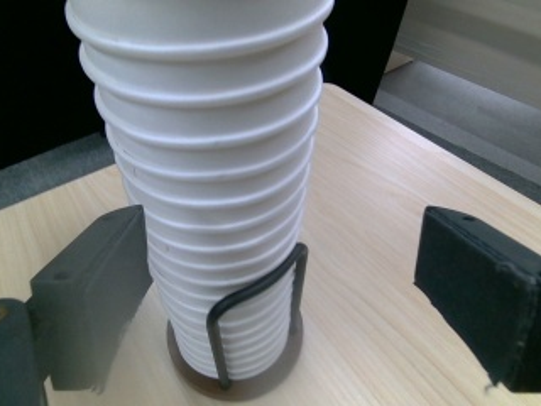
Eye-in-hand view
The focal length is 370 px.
Q1. For my depth test, please say which of the spot at (332, 151) and the spot at (501, 114) is the farther object.
[A] the spot at (332, 151) [B] the spot at (501, 114)
A1. B

Q2. What is the distance between the camera and the spot at (217, 378)?
[A] 12.6 centimeters [B] 3.0 centimeters [C] 6.2 centimeters [D] 25.7 centimeters
A2. D

Q3. Which has more distance from the camera: the spot at (401, 142) or the spot at (245, 87)?
[A] the spot at (245, 87) [B] the spot at (401, 142)
A3. B

Q4. Please report the distance between the lens and the spot at (384, 31).
[A] 180.7 centimeters [B] 116.3 centimeters
A4. B

Q5. Estimate the camera's range to the spot at (34, 82).
[A] 69.6 centimeters [B] 112.9 centimeters
A5. B

Q6. what is distance between the spot at (332, 151) and the spot at (34, 82)
[A] 111.6 centimeters [B] 340.4 centimeters [C] 194.9 centimeters
A6. A

Q7. Calculate the distance from the spot at (217, 378) to the spot at (501, 114).
[A] 66.1 centimeters [B] 107.9 centimeters [C] 40.5 centimeters [D] 176.2 centimeters
A7. D

